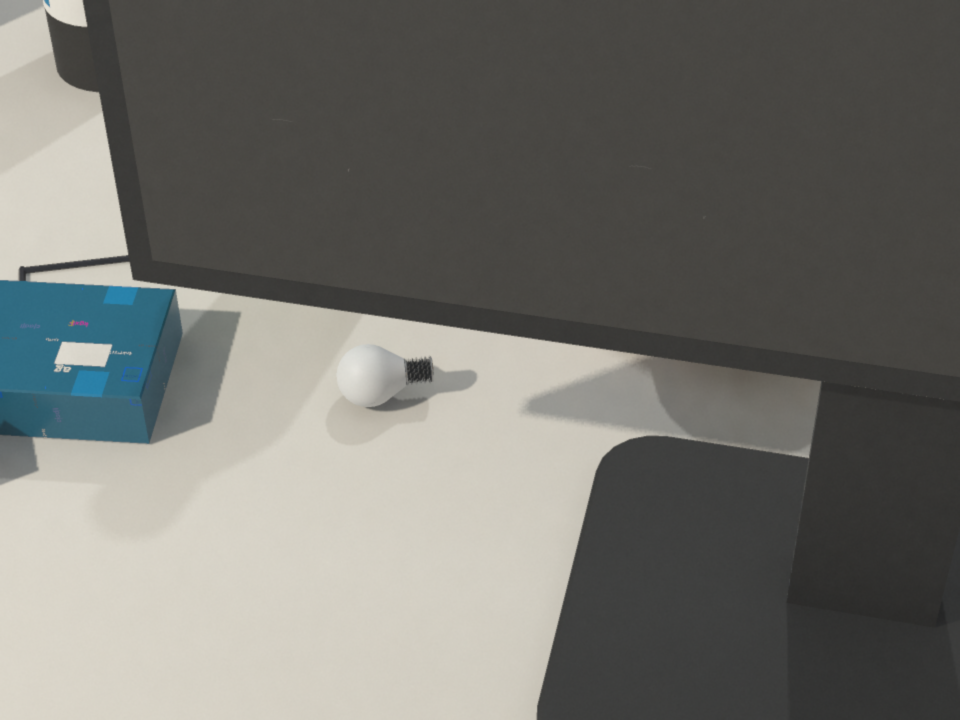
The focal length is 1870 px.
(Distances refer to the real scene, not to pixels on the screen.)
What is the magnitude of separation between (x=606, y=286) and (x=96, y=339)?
0.274 m

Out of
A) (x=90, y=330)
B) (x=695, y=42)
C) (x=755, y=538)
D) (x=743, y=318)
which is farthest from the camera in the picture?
(x=90, y=330)

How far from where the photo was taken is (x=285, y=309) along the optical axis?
33.16 inches

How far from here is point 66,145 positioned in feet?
3.062

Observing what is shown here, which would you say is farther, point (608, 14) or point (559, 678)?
point (559, 678)

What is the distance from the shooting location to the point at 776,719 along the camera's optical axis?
2.181 ft

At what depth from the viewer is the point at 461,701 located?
0.684 m

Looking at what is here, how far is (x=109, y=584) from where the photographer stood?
28.58 inches

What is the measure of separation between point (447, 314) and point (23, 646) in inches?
8.53

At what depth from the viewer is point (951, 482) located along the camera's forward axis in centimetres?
64.2

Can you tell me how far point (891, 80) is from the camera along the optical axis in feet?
1.732

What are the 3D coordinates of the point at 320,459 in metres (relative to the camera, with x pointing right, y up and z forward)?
(-0.066, -0.041, 0.774)

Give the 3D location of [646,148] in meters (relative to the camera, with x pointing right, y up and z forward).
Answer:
(0.050, 0.064, 0.563)

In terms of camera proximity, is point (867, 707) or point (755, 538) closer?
point (867, 707)

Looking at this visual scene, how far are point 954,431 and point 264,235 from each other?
0.240 m

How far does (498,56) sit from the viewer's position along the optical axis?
553 mm

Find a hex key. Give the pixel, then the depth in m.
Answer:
[70,265], 0.862 m

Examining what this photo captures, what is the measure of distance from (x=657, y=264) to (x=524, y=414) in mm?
210
